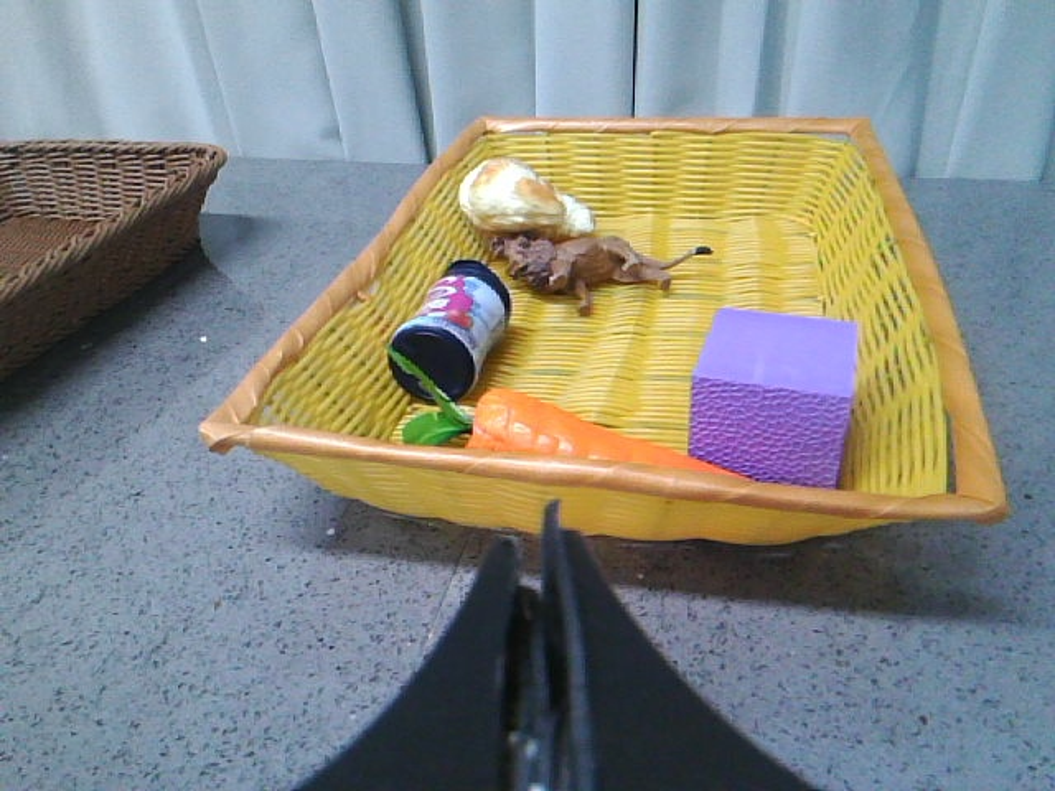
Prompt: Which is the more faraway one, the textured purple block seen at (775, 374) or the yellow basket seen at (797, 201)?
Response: The yellow basket sits farther back.

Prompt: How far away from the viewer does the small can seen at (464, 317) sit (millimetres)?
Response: It's 416 millimetres away.

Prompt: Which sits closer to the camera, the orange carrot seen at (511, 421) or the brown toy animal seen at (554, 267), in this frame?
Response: The orange carrot.

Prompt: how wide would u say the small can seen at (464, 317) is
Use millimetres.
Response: I'd say 43 millimetres.

